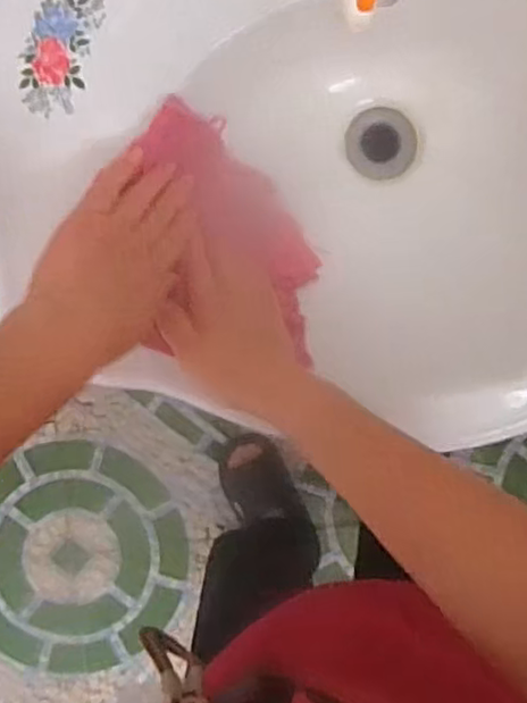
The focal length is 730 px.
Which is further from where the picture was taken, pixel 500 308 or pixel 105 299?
pixel 500 308

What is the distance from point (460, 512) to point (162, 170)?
0.951 feet

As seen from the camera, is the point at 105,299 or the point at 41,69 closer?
the point at 105,299

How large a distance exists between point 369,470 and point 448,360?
0.25 metres

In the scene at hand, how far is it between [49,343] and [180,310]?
12.3 centimetres

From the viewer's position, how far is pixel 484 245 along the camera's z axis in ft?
2.00

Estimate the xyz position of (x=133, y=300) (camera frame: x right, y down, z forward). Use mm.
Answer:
(-80, -34, 454)

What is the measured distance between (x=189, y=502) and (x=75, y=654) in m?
0.33

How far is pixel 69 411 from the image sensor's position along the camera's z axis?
1.23m

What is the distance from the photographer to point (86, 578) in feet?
4.27

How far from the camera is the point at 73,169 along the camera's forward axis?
0.49 metres

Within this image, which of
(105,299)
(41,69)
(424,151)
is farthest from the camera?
(424,151)

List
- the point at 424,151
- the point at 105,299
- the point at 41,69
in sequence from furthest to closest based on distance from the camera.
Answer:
the point at 424,151 > the point at 41,69 > the point at 105,299

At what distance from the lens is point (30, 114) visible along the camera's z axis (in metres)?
0.48

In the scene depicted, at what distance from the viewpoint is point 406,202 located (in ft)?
2.05

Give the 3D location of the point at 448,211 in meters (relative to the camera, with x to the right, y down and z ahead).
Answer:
(0.160, -0.123, 0.615)

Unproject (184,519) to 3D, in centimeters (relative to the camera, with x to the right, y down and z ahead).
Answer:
(-13.3, 28.0, 128.8)

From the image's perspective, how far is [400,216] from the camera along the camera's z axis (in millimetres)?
629

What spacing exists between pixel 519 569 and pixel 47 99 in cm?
40.4

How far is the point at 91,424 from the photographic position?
1.23 metres

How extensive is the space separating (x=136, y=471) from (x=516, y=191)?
34.47 inches

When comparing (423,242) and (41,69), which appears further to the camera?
(423,242)

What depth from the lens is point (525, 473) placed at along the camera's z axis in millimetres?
1280
